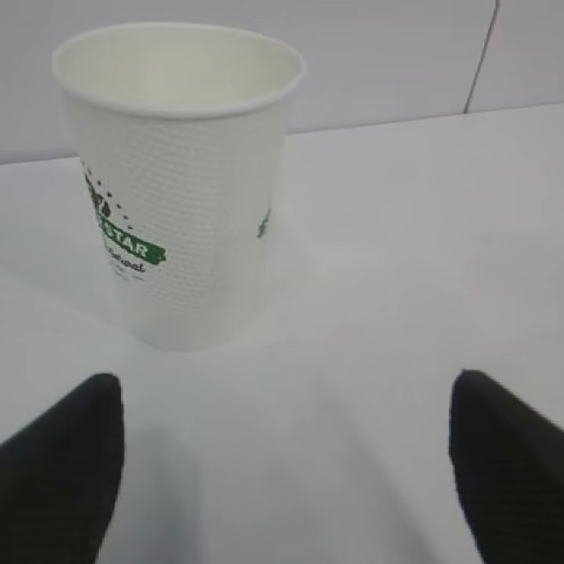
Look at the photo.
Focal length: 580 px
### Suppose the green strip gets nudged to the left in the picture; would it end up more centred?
no

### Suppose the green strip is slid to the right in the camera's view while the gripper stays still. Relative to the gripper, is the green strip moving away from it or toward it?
toward it

